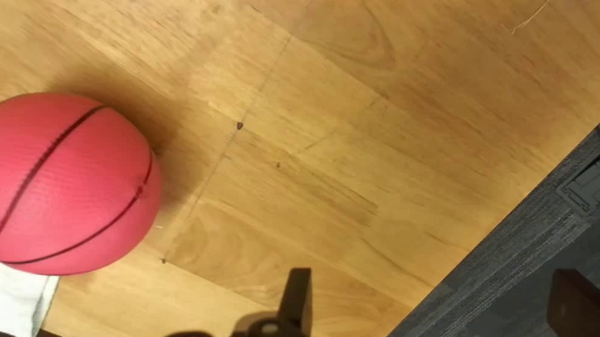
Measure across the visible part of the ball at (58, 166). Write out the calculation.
Physical size ≈ 10.8 cm
Opposite edges: (58, 94), (58, 275)
Apparent size = 275 − 94 = 181 px
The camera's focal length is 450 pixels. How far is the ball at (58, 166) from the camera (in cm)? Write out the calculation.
Distance from the camera = focal length × physical size ÷ apparent size = 450 × 10.8 ÷ 181 = 26.9 cm
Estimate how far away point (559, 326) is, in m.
0.15
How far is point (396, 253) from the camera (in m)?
0.41
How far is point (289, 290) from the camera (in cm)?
13.8
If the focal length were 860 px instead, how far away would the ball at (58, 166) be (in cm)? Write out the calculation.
Distance from the camera = focal length × physical size ÷ apparent size = 860 × 10.8 ÷ 181 = 51.3 cm
